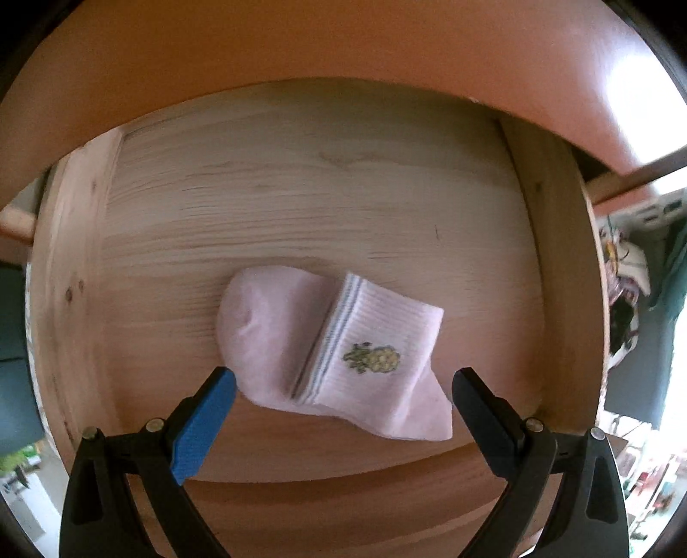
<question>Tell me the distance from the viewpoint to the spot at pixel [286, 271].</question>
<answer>13.1 cm</answer>
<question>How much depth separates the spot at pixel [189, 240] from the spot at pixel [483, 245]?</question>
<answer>2.6 cm</answer>
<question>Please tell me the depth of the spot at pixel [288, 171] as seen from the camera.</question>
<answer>14.5 cm</answer>
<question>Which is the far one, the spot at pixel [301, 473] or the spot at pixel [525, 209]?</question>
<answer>the spot at pixel [525, 209]</answer>
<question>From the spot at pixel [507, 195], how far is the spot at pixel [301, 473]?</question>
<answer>25.5 cm</answer>
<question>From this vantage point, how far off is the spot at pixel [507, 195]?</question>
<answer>16.7 cm</answer>
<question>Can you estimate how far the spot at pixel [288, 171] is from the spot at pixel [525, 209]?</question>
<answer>18.5 cm</answer>
